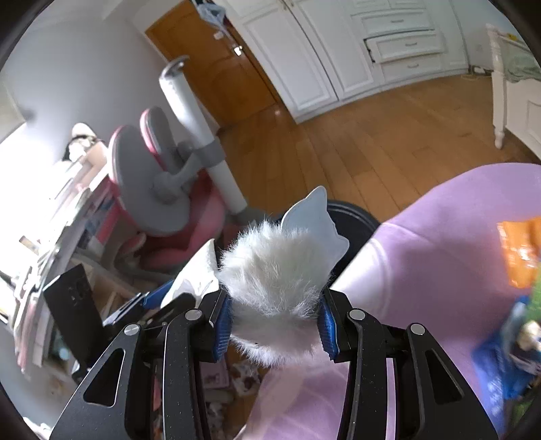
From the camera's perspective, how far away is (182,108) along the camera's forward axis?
484 millimetres

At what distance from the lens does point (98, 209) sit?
46.1 cm

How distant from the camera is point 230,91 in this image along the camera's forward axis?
7.869 ft

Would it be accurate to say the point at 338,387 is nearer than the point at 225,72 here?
Yes

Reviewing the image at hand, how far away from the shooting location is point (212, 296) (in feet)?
0.314

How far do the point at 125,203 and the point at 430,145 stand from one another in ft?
4.514

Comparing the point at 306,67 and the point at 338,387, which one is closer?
the point at 338,387

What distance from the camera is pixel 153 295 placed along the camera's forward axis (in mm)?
217

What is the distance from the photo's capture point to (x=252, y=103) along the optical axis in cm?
255.1

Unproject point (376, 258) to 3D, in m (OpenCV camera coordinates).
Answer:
(0.089, 0.028, 0.162)

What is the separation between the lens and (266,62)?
1.270m

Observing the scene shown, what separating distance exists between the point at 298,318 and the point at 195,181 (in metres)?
0.800

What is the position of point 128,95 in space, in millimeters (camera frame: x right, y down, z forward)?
(-1344, -1220, 1334)

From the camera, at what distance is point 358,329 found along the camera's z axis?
0.068 m

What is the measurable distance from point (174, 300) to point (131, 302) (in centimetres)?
11.3

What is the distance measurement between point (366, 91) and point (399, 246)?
1.866 m

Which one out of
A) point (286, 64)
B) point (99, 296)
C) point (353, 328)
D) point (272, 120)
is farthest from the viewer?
point (272, 120)
